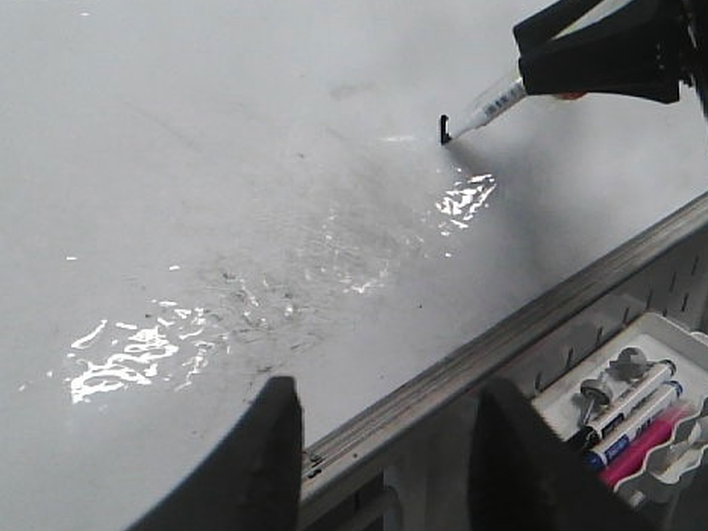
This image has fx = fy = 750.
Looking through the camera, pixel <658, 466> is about 21.8 inches away.
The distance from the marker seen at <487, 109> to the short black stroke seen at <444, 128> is 1.0 inches.
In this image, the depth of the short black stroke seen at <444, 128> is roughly 16.2 inches.
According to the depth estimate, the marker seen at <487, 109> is 15.8 inches from the camera.
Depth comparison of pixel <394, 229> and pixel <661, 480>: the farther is pixel <661, 480>.
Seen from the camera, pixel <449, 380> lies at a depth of 14.9 inches.
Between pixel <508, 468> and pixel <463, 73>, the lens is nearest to pixel <508, 468>.
